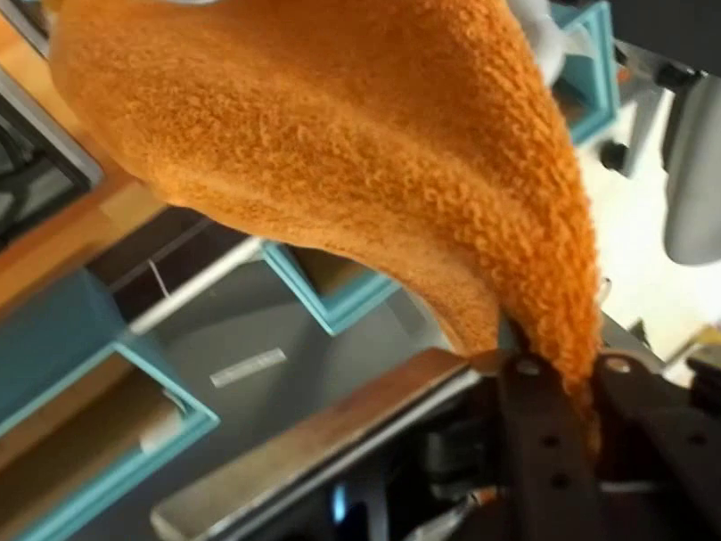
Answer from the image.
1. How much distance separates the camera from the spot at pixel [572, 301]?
It's 12.8 centimetres away.
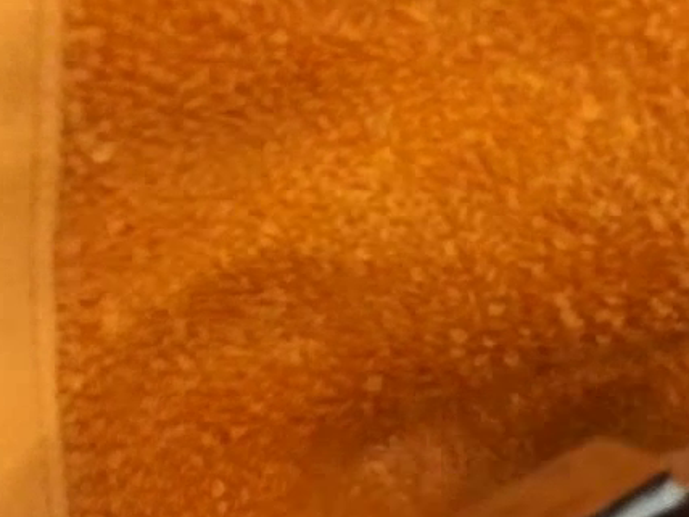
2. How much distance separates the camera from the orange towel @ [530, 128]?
It's 15.2 centimetres away.
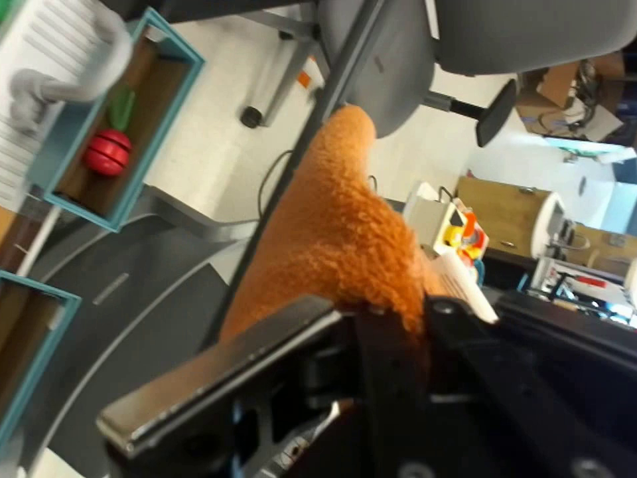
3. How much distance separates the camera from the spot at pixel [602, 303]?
It's 279.1 centimetres away.
